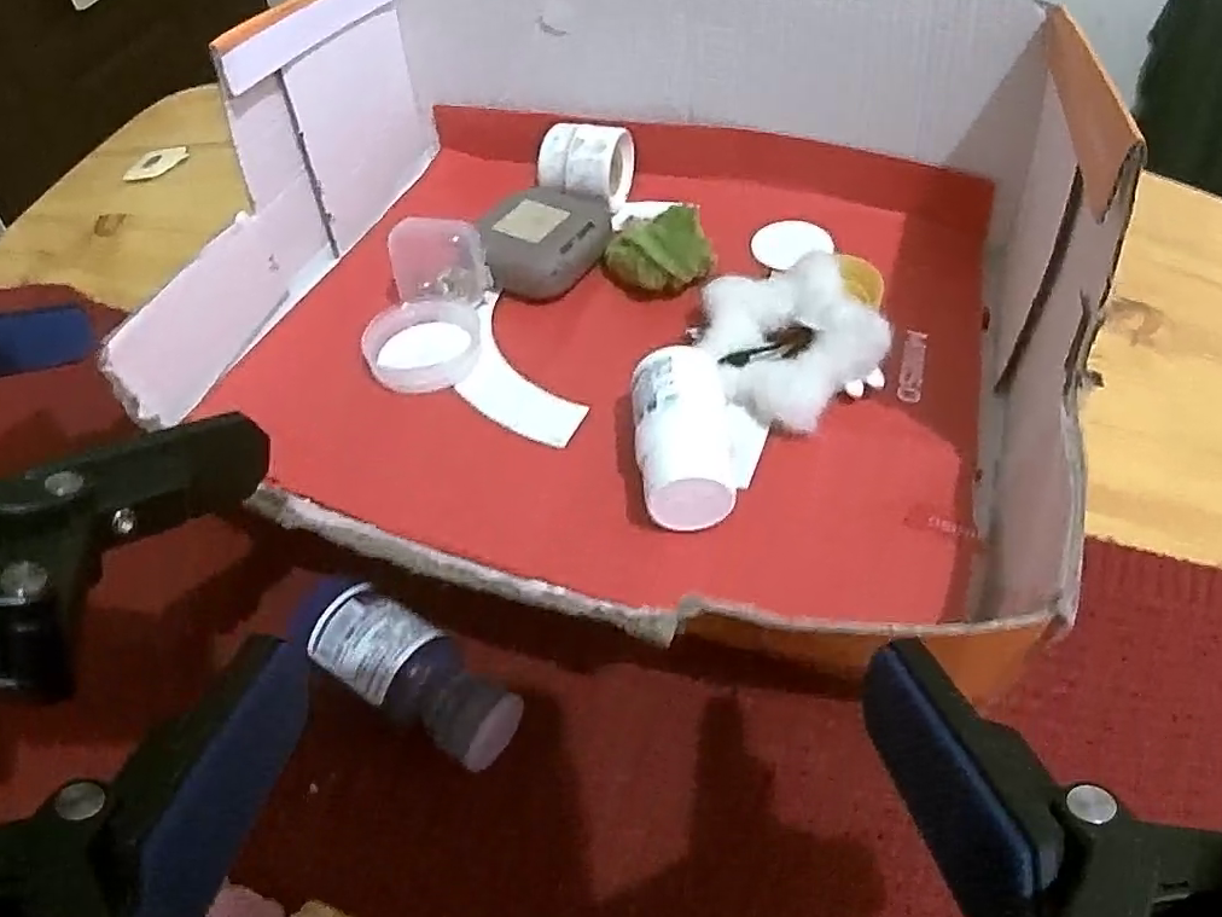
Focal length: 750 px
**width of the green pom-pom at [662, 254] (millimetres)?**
36mm

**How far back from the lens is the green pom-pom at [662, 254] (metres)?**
0.249m

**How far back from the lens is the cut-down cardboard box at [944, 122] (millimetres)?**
240mm

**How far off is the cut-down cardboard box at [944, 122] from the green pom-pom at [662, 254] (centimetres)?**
12.4cm

